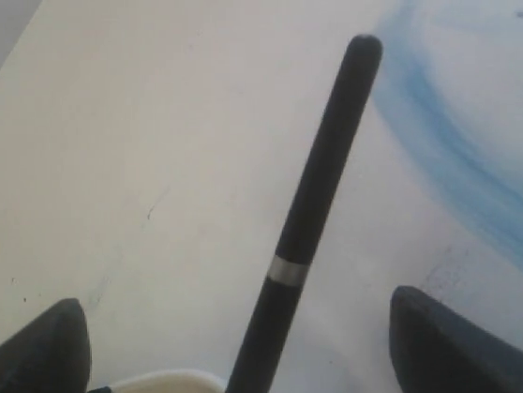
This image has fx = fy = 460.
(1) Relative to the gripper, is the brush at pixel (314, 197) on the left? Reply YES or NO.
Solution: NO
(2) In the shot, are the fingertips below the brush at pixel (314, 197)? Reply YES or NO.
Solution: YES
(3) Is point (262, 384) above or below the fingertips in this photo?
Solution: below
